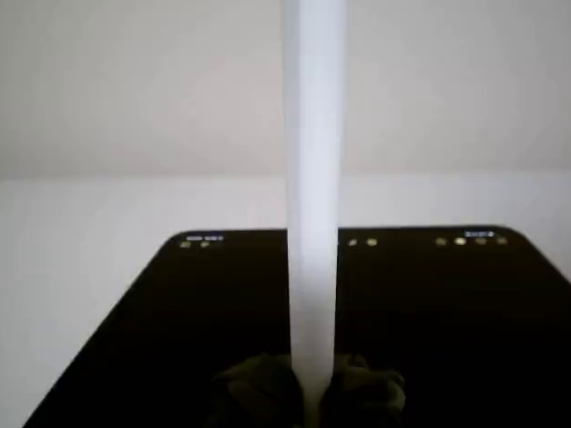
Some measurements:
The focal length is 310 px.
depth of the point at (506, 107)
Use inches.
approximately 12.4 in

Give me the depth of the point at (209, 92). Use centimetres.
approximately 31.4 cm

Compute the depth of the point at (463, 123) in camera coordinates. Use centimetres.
approximately 31.8 cm

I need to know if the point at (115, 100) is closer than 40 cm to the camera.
yes

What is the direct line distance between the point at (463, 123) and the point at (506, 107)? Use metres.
approximately 0.039 m

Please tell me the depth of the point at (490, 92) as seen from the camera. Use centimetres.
approximately 31.0 cm

